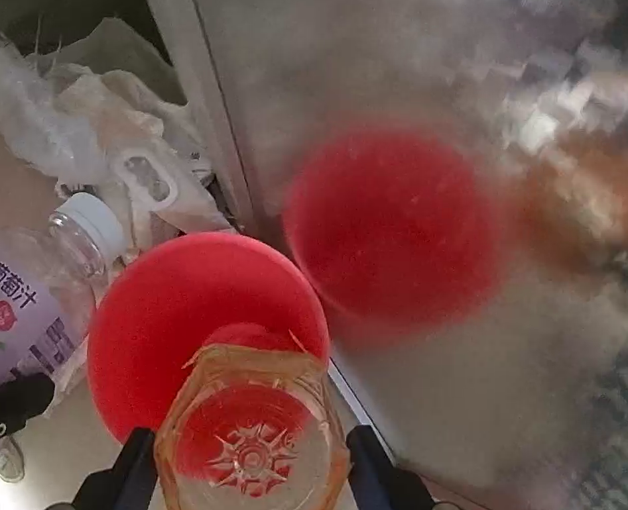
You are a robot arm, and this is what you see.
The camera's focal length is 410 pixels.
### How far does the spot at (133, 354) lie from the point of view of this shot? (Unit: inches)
14.8 inches

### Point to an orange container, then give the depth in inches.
(251, 463), 3.5 inches

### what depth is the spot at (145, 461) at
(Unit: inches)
3.5 inches

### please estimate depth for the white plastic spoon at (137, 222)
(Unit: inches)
can't see any white plastic spoon

